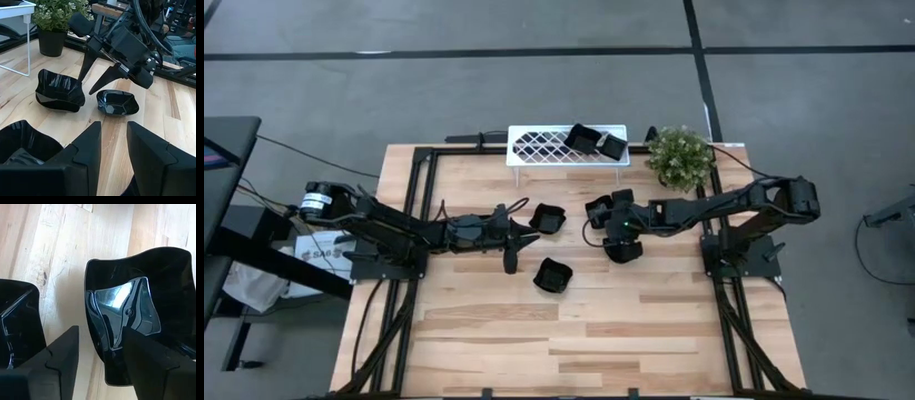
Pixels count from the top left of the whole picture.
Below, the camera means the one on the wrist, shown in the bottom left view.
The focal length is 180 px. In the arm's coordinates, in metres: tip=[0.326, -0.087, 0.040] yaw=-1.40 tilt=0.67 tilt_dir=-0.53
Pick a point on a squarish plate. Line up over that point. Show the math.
Squarish plate: pixel (148, 307)
Spot straight below the gripper: (90, 332)
Offset right in the picture ≈ 0.043 m
Offset up in the picture ≈ 0.018 m
Picture right, in the arm's axes = (cos(yaw), sin(yaw)) = (cos(-1.40), sin(-1.40)) = (0.170, -0.985)
Picture up, in the arm's axes = (-sin(yaw), cos(yaw)) = (0.985, 0.170)
Move = offset right × picture right + offset up × picture up = 0.043 × (0.170, -0.985) + 0.018 × (0.985, 0.170) = (0.025, -0.039) m
Target = tip + move = (0.326, -0.087) + (0.025, -0.039) = (0.351, -0.126) m
Length of the move = √(0.025² + (-0.039)²) = 0.046 m
Lined up before moving (within 0.02 m)? 0.046 ≥ 0.02, so no
